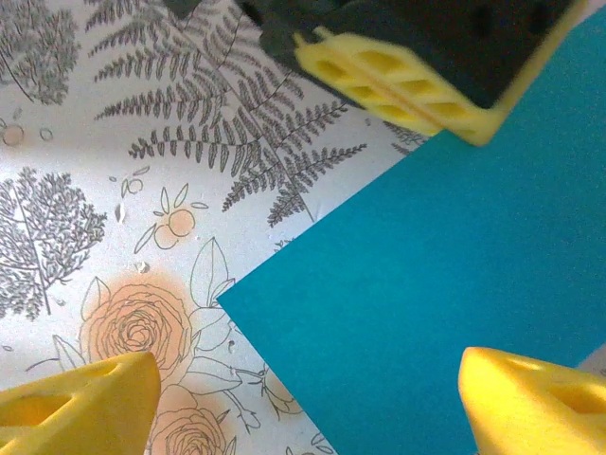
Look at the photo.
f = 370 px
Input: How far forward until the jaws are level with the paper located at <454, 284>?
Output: 0.016m
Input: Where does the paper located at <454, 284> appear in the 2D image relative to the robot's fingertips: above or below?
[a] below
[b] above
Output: b
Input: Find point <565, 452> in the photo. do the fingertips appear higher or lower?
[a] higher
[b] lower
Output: a
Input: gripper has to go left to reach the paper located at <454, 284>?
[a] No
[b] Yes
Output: a
